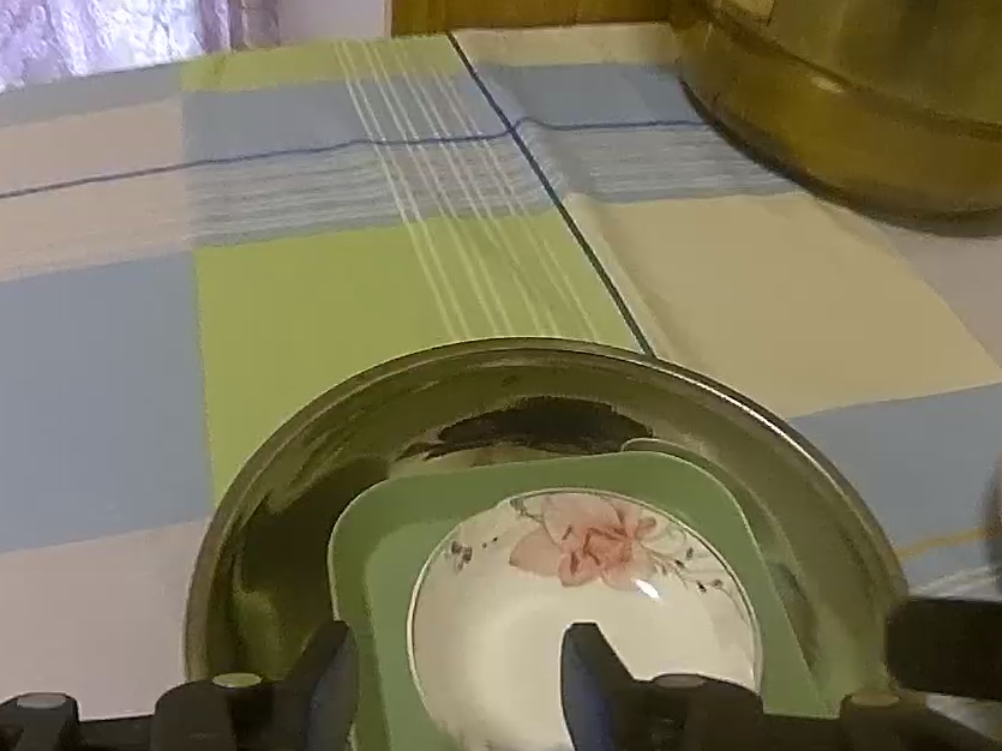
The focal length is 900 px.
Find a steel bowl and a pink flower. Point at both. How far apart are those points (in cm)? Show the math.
Steel bowl: pixel (448, 408), depth ~ 30.2 cm
Pink flower: pixel (588, 538), depth ~ 28.4 cm
Offset in the image plane ~ 6.2 cm
Depth offset = 30.2 - 28.4 = 1.8 cm
Distance = sqrt(offset in the image plane**2 + depth offset**2) = sqrt(6.2**2 + 1.8**2) = 6.5 cm
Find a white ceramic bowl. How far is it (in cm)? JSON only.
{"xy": [534, 565], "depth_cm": 28.1}
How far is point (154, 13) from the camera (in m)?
1.27
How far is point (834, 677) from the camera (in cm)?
25.2
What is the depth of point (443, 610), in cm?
26.1
